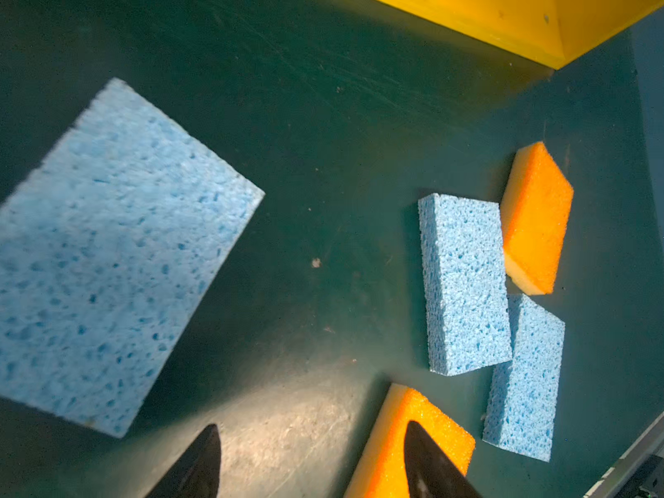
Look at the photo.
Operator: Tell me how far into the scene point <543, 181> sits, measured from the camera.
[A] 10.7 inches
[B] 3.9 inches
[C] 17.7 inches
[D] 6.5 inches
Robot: [A] 10.7 inches
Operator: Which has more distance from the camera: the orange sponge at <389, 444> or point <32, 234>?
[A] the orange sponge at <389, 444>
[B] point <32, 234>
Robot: [A] the orange sponge at <389, 444>
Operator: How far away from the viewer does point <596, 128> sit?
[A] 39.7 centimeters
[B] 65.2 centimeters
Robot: [A] 39.7 centimeters
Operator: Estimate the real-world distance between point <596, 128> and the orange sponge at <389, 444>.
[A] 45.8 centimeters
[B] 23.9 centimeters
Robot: [A] 45.8 centimeters
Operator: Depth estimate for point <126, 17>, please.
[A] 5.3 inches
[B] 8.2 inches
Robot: [A] 5.3 inches
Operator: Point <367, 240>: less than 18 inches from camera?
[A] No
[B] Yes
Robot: [B] Yes
